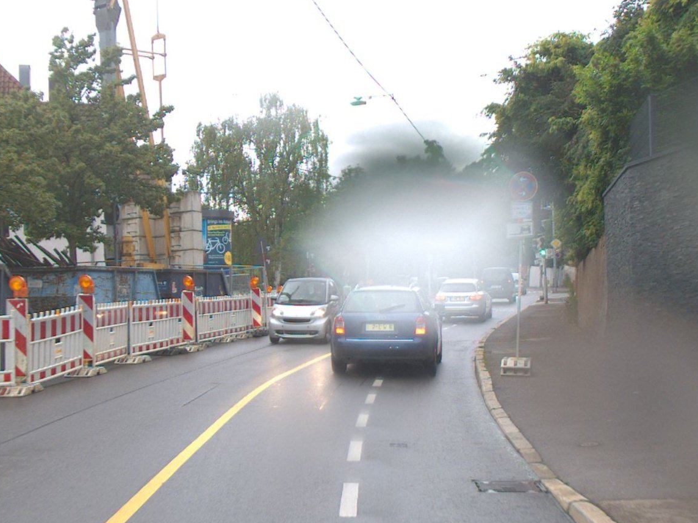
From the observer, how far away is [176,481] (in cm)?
743

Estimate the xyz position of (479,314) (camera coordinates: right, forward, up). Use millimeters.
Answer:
(4524, 34220, -1733)

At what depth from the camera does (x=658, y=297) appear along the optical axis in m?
15.0

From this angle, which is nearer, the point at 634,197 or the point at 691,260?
the point at 691,260

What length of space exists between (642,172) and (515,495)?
936 cm

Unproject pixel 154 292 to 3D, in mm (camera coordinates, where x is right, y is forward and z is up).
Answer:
(-4268, 21438, -648)

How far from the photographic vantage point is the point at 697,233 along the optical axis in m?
13.8

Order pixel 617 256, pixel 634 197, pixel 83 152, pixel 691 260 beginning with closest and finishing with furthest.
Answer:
pixel 691 260
pixel 634 197
pixel 617 256
pixel 83 152

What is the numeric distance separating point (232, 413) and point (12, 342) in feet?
12.4

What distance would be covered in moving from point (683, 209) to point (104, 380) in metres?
9.27

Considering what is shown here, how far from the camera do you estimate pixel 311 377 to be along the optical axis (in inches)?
606

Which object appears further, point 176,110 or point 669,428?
point 176,110

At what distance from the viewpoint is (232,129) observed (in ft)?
189

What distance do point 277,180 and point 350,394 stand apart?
42336mm

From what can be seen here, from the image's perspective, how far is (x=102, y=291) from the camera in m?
18.6

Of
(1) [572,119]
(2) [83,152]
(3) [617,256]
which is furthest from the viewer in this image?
(2) [83,152]

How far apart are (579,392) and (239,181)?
46.1m

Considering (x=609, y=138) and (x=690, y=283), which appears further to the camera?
(x=609, y=138)

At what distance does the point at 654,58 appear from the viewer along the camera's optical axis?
58.5 feet

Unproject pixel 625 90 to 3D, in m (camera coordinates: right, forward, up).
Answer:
(4.92, 17.76, 2.90)

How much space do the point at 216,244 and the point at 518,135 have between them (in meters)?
16.6

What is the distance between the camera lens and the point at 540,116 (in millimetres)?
22985

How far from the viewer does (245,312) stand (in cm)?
2650
